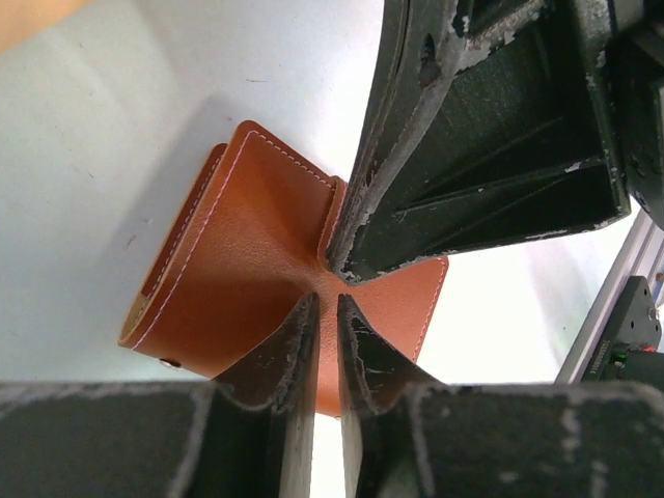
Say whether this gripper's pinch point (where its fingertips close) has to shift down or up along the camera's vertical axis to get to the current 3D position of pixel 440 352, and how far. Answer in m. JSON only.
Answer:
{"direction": "down", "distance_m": 0.034}

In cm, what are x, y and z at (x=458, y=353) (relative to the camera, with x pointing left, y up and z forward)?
(-6.6, -5.5, 23.3)

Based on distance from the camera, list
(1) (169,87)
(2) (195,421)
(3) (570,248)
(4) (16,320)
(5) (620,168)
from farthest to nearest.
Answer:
(3) (570,248)
(1) (169,87)
(4) (16,320)
(5) (620,168)
(2) (195,421)

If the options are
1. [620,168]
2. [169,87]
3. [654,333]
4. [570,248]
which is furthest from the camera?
[654,333]

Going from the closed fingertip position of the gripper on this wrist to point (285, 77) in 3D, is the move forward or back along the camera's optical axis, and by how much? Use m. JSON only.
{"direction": "forward", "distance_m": 0.024}

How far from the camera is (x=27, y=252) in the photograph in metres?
0.121

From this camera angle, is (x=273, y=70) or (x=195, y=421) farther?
(x=273, y=70)

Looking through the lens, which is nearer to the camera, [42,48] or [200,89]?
[42,48]

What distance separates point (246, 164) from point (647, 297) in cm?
38.4

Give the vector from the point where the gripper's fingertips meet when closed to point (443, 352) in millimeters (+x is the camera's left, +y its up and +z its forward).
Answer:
(-58, -34, 76)

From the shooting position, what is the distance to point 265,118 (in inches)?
6.59

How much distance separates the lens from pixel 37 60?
0.124 meters

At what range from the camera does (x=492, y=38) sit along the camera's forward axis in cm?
7.3

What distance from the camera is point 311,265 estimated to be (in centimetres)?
15.1

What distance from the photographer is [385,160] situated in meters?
0.100

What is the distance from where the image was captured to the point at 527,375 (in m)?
0.274

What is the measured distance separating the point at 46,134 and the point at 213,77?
5.7 centimetres

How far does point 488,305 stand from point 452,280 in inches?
1.38

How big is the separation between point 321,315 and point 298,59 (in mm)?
102

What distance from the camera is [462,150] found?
10.5 centimetres

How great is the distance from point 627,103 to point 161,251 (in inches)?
4.96

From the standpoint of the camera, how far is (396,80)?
3.74 inches

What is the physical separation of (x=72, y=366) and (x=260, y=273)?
0.060 meters

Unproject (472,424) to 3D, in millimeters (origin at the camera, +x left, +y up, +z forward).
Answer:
(-10, -13, 32)

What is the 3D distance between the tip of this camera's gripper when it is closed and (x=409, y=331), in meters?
0.043

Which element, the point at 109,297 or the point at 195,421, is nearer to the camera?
the point at 195,421

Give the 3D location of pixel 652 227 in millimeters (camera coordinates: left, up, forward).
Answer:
(-297, 20, 410)
